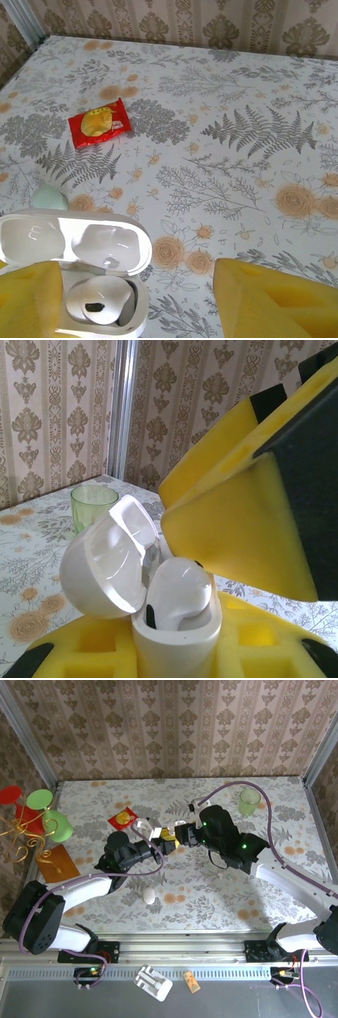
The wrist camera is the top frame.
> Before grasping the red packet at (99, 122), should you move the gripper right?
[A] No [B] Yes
[A]
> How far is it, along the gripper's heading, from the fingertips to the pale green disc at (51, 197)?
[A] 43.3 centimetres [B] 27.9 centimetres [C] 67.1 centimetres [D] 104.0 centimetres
[B]
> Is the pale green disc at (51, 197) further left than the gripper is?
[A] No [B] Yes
[B]
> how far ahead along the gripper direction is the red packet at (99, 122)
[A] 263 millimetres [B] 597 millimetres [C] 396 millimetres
[C]
